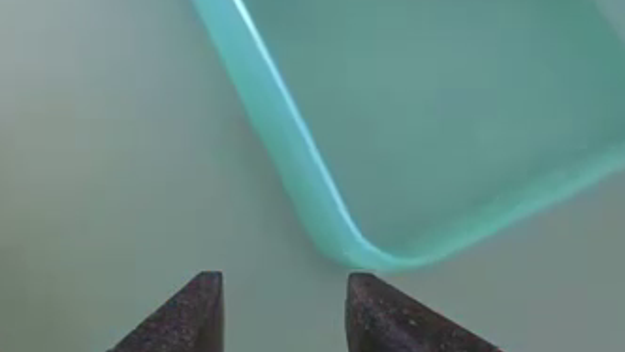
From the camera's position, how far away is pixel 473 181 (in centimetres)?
25.8

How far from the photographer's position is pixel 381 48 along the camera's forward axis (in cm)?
26.8

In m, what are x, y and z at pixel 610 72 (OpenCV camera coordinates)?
(0.128, -0.045, 0.286)

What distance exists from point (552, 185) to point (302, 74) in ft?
0.368

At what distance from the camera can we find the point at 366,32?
10.57 inches

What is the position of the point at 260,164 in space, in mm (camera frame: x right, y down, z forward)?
(-21, -4, 242)

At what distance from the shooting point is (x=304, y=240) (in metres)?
0.237

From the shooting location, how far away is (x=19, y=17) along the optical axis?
0.240 metres

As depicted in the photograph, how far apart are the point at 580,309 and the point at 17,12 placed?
256 mm

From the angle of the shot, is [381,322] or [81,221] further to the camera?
[81,221]

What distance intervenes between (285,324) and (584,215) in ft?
0.430

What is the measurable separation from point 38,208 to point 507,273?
183mm

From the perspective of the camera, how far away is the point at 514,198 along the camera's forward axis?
259 mm

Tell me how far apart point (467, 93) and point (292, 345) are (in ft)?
0.424

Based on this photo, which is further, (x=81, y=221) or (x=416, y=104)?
(x=416, y=104)

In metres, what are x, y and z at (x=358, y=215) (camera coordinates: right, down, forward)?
(0.017, 0.016, 0.244)

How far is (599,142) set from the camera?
0.275 m

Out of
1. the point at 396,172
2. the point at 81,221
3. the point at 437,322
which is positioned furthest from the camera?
the point at 396,172

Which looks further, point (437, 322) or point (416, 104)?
point (416, 104)

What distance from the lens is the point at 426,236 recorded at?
0.811ft

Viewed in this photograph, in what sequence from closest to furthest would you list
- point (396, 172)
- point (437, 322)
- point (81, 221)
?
point (437, 322) → point (81, 221) → point (396, 172)

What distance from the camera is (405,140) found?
0.258m

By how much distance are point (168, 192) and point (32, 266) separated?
2.26 inches
